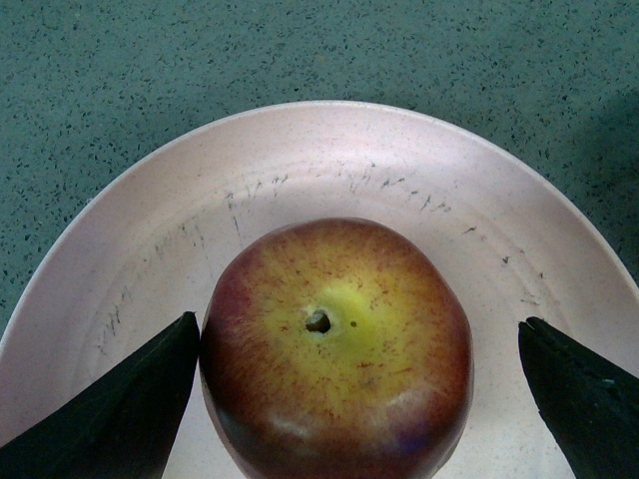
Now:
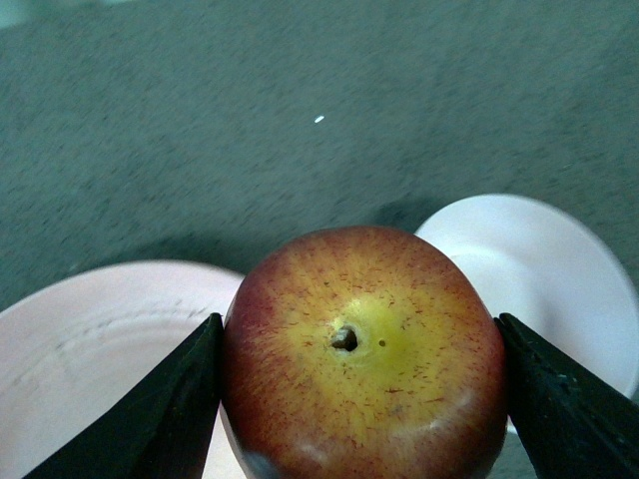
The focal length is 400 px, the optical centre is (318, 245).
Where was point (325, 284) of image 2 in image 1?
moved
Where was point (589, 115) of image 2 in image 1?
out of view
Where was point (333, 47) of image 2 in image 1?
out of view
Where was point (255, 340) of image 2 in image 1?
moved
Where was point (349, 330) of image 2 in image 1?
moved
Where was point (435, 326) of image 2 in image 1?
moved
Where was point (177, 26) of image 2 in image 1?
out of view
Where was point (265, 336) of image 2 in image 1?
moved
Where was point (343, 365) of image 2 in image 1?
moved
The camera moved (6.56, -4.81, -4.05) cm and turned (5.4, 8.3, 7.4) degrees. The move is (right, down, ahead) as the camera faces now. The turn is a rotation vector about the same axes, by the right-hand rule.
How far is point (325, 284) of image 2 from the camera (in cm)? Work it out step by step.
Match in image 1: it moved, so can't triangulate
Depth by eye ≈ 8.8 cm
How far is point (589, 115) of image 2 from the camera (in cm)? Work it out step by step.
Match in image 1: out of view, so can't triangulate
Depth by eye ≈ 31.1 cm
